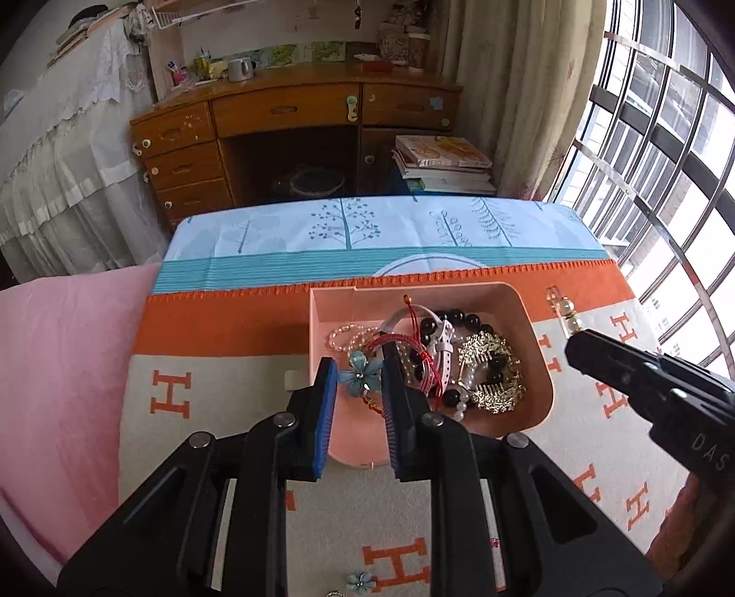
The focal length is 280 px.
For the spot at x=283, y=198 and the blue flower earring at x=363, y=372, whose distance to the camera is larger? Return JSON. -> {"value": "spot at x=283, y=198"}
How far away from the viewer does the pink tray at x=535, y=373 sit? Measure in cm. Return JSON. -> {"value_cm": 19}
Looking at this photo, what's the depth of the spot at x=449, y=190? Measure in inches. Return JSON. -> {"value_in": 28}
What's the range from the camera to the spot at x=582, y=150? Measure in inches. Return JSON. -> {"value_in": 22}
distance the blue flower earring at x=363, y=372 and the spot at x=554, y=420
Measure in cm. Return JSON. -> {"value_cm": 20}
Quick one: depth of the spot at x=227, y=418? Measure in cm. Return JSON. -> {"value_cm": 19}
